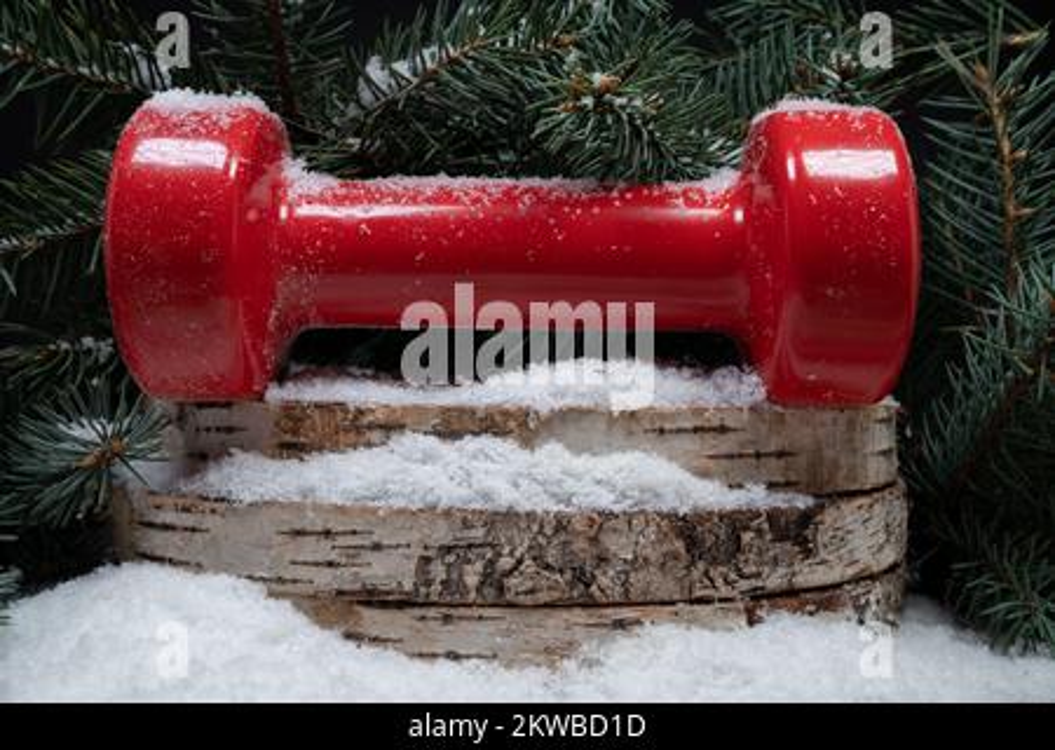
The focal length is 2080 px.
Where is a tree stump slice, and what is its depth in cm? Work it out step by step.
Location: (523, 549)
Edges: (130, 549), (903, 549)
Size in pixels = 903 - 130 = 773 px
Real size ≈ 17.1 cm
Distance from the camera = focal length * real size / size in pixels = 2080 * 17.1 / 773 = 46.0 cm
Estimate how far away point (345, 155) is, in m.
0.506
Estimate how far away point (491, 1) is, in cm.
51.1
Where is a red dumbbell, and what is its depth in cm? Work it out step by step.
Location: (514, 242)
Edges: (106, 249), (915, 256)
Size in pixels = sqrt((915 - 106)^2 + (256 - 249)^2) = 809 px
Real size ≈ 17.9 cm
Distance from the camera = focal length * real size / size in pixels = 2080 * 17.9 / 809 = 46.0 cm
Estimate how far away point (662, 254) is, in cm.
46.6
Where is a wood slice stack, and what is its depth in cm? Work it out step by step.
Location: (554, 551)
Edges: (118, 530), (906, 523)
Size in pixels = sqrt((906 - 118)^2 + (530 - 523)^2) = 788 px
Real size ≈ 17.4 cm
Distance from the camera = focal length * real size / size in pixels = 2080 * 17.4 / 788 = 45.9 cm
